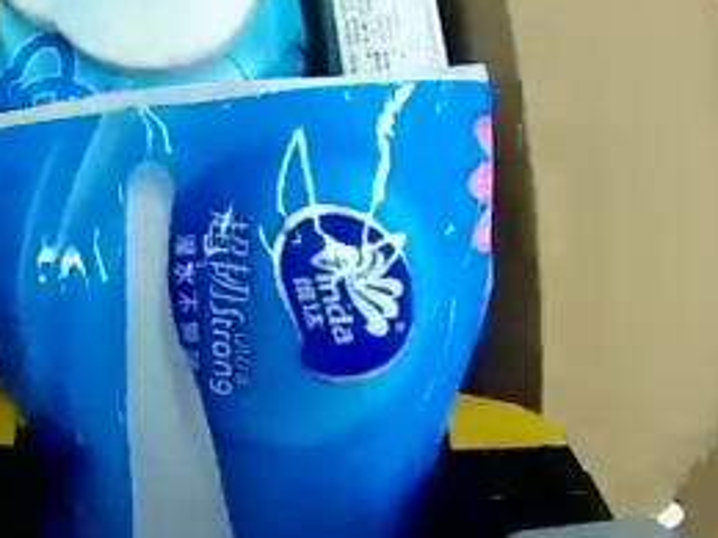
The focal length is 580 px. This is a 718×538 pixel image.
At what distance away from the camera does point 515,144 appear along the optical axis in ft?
0.414

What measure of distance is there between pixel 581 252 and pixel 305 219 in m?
0.085

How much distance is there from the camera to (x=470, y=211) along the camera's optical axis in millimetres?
82

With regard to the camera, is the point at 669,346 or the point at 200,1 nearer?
the point at 200,1

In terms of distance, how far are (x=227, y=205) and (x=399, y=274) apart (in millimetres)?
24

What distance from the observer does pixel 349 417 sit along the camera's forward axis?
78 millimetres

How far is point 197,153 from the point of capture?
0.072m

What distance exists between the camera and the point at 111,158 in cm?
7.2

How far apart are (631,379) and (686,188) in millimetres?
62

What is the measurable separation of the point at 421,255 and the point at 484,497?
3.8 centimetres

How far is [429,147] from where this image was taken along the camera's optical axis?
7.7 centimetres

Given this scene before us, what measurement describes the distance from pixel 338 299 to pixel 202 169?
0.024m

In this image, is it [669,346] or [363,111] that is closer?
[363,111]

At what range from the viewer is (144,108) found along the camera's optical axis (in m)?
0.072

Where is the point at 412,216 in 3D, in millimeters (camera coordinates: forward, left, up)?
(78, -7, 7)

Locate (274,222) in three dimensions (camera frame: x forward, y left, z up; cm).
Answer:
(7.3, 1.1, 0.6)

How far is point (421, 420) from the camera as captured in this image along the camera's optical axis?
83 millimetres

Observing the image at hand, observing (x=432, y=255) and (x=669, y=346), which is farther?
(x=669, y=346)

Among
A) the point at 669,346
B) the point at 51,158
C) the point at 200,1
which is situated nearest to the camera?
the point at 51,158

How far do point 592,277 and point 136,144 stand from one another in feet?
0.362

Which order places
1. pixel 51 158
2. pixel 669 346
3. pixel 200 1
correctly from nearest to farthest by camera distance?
1. pixel 51 158
2. pixel 200 1
3. pixel 669 346

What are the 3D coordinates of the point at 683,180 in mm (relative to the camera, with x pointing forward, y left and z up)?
(165, -105, 21)

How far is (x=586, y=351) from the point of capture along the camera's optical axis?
0.450 ft
